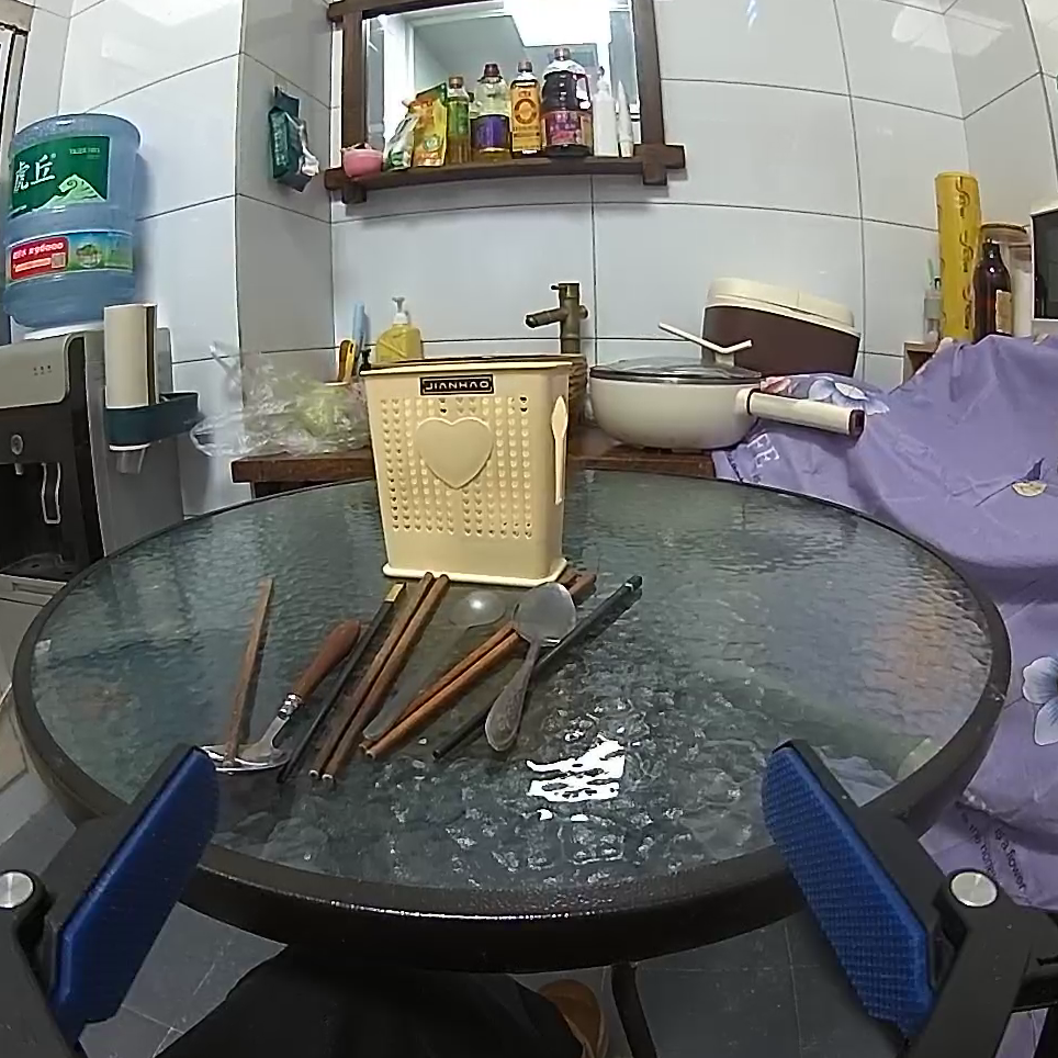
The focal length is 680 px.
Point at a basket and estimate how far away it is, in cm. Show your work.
Pixel: (471, 434)
Opposite edges: (376, 469), (565, 472)
Apparent size = √((565 - 376)² + (472 - 469)²) = 189 px
True size ≈ 13.7 cm
Depth = focal length × true size / apparent size = 680 × 13.7 / 189 = 49.3 cm
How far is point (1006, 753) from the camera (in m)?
0.500
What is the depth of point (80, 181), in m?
0.867
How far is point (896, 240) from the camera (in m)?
1.158
